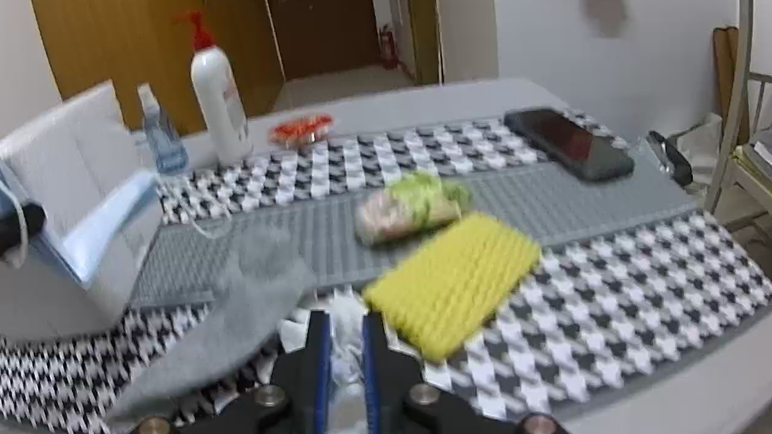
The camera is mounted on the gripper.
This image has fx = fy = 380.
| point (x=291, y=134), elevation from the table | 18 mm |
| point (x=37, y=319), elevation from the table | 31 mm |
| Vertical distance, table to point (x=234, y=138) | 35 mm |
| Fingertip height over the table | 80 mm |
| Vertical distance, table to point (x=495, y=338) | 0 mm |
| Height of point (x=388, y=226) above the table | 21 mm |
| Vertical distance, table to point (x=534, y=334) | 0 mm |
